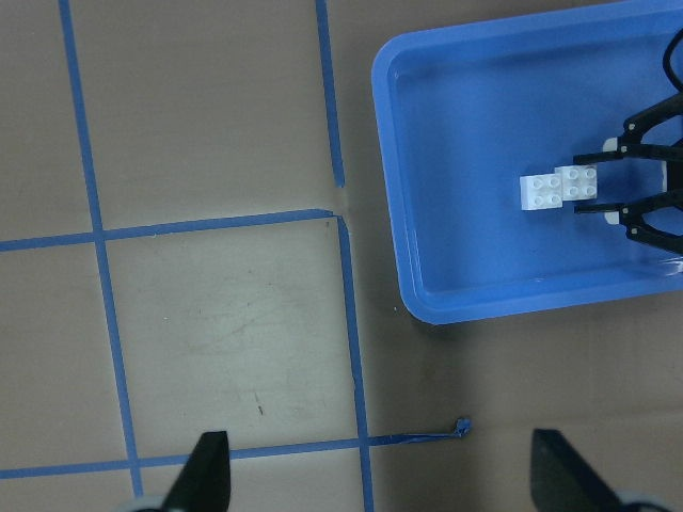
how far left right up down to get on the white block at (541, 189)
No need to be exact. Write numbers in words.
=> right seventeen centimetres, up nine centimetres
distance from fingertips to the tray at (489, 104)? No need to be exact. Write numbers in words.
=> thirty-nine centimetres
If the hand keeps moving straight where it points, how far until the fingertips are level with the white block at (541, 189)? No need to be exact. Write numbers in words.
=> thirty-two centimetres
